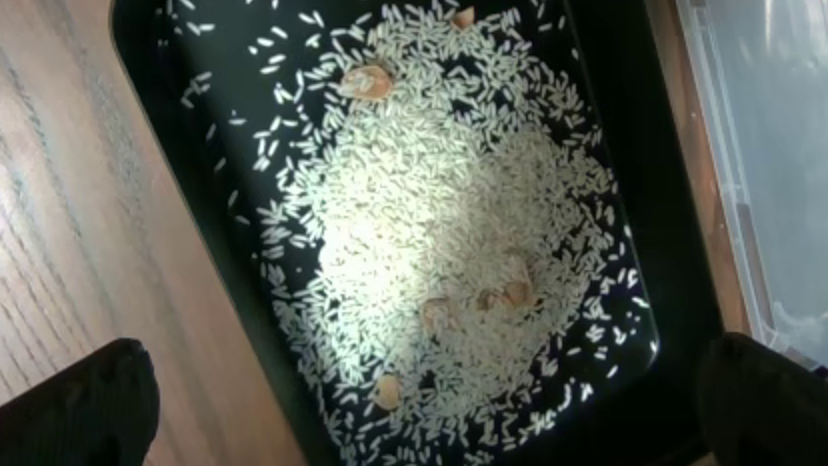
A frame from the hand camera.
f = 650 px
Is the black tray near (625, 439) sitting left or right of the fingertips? right
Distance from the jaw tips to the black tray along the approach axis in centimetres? 15.5 cm
